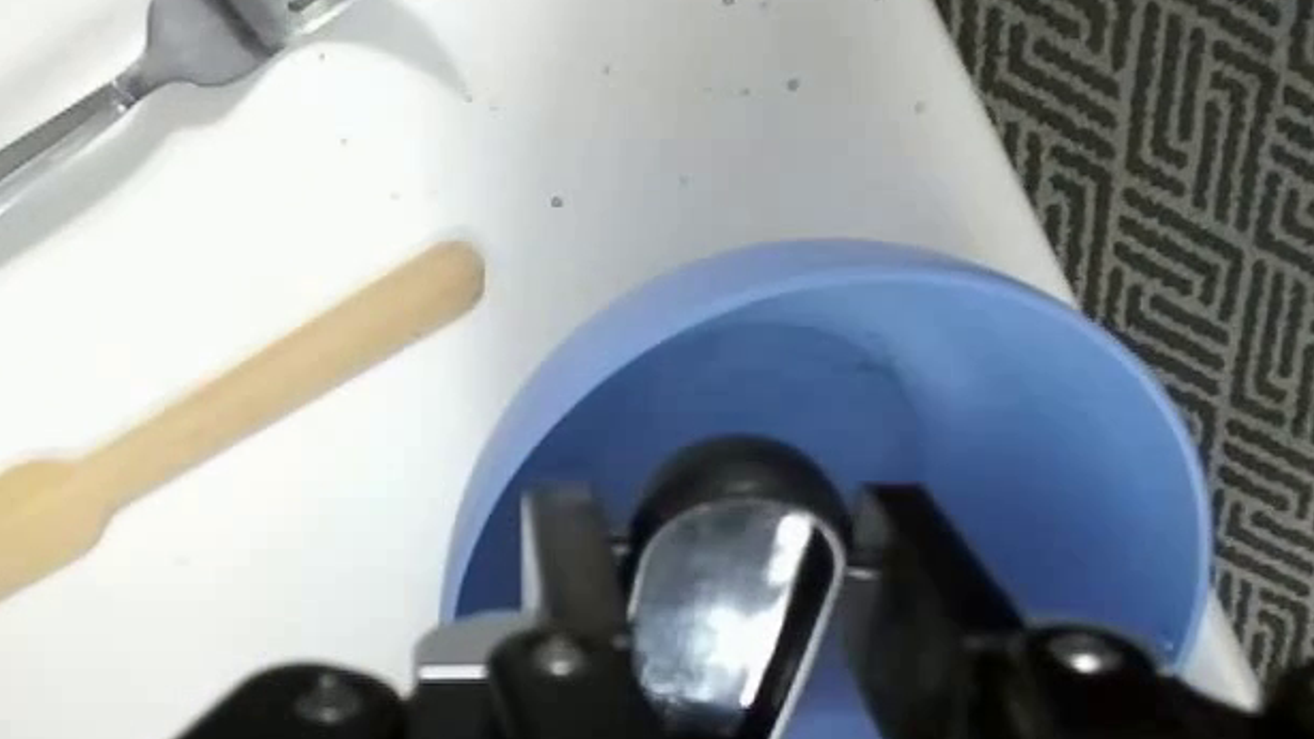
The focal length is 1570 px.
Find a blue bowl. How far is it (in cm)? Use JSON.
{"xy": [859, 349], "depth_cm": 37.6}
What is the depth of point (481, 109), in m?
0.344
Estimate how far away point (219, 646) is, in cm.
39.7
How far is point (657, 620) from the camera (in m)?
0.176
